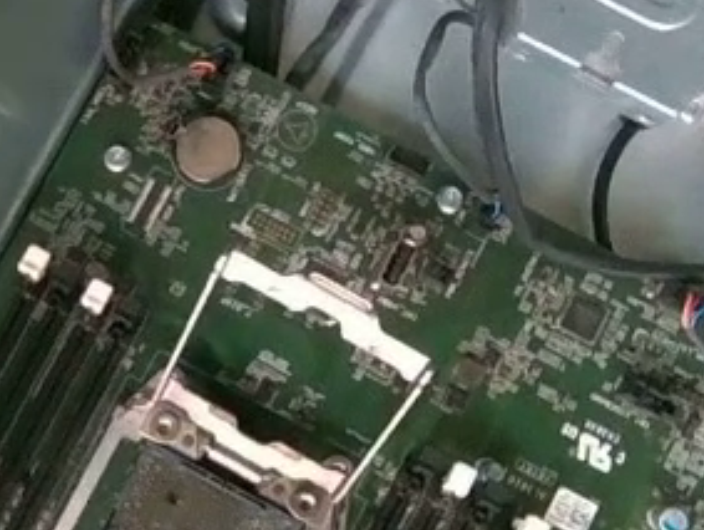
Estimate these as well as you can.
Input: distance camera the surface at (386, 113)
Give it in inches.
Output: 12.6 inches
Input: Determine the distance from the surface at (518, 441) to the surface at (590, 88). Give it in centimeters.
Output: 11.3 centimeters
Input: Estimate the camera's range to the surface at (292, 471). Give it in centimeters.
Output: 28.1 centimeters
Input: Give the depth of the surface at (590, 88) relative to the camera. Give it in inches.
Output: 9.2 inches
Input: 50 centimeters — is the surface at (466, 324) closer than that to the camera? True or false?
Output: True
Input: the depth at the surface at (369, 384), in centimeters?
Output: 29.6 centimeters
